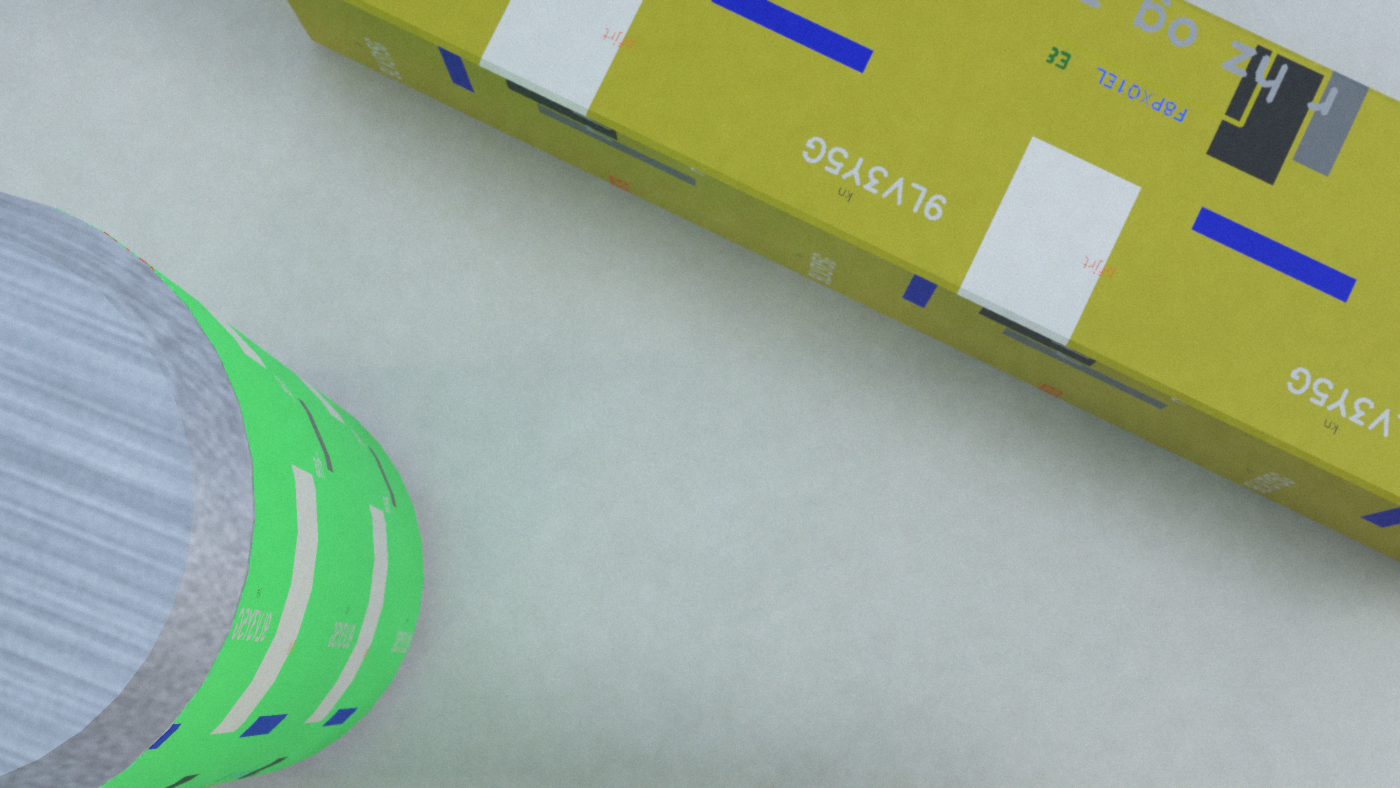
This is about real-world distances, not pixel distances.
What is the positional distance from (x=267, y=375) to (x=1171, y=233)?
0.116m

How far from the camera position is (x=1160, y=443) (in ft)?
1.087

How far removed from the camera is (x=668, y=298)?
13.27 inches

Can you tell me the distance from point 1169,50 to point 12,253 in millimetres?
151

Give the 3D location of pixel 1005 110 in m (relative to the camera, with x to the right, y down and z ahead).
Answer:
(0.036, -0.034, 0.300)

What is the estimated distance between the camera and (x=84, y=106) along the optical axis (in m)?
0.340

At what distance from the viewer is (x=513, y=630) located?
1.090ft

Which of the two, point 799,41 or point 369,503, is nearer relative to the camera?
point 369,503

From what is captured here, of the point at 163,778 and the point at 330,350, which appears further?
the point at 330,350

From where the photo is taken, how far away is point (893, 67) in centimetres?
30.1

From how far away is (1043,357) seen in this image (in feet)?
1.022

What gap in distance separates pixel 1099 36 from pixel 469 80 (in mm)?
77

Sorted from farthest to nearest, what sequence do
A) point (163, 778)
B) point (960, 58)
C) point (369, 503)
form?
1. point (960, 58)
2. point (369, 503)
3. point (163, 778)

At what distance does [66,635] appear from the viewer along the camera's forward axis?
0.651 feet

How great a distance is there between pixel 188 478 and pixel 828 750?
0.148 meters

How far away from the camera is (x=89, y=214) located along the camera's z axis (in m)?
0.338

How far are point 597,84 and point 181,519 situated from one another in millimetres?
115

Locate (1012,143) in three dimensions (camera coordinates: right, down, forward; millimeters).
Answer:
(37, -30, 300)

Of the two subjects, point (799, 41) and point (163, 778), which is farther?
point (799, 41)

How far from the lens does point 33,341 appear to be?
0.660 ft

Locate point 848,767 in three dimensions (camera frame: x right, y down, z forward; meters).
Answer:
(0.019, 0.049, 0.330)

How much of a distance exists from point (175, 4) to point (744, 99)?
0.088 m

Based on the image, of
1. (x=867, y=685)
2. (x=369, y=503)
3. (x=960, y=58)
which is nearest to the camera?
(x=369, y=503)
